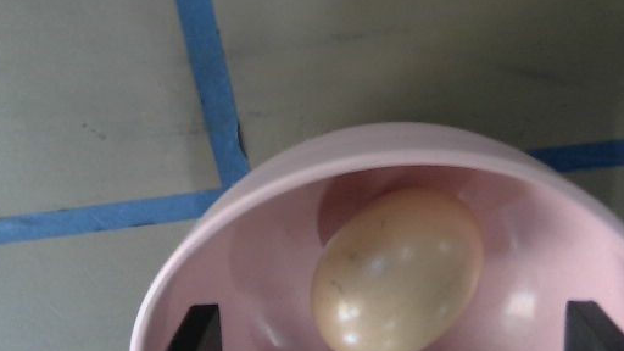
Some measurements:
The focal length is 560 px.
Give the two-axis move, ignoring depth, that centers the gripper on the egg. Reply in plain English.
You point straight at the egg after moving 0.3 cm to the right and 1.1 cm up.
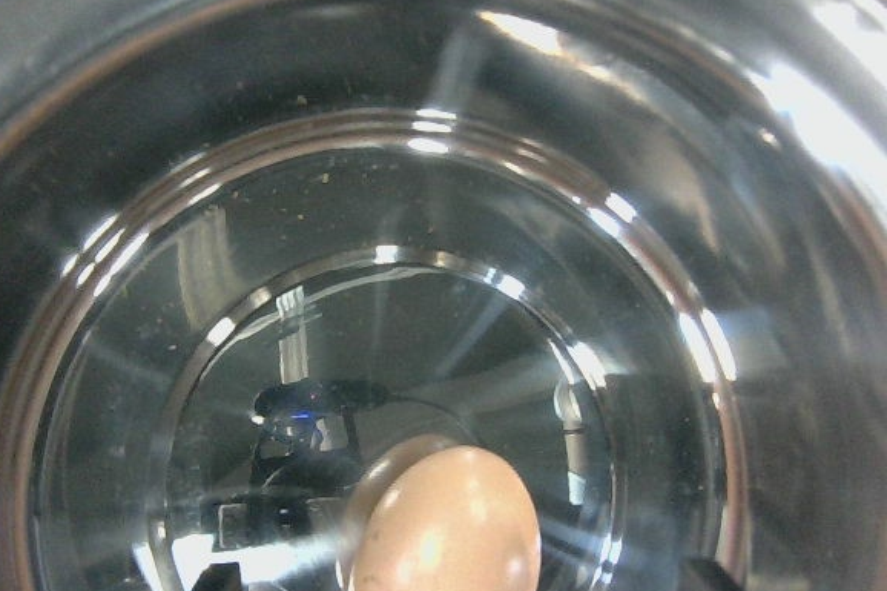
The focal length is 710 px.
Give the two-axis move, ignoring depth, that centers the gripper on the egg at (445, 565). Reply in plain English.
You point straight at the egg at (445, 565) after moving 0.2 cm to the left and 0.1 cm up.
